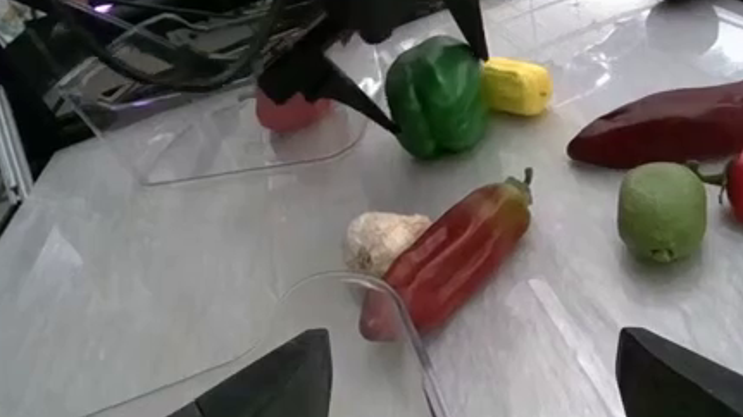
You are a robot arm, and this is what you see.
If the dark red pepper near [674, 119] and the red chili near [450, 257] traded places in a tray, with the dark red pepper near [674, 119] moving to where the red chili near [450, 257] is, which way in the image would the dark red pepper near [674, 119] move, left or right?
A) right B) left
B
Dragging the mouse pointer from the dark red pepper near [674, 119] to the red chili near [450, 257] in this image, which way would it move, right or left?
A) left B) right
A
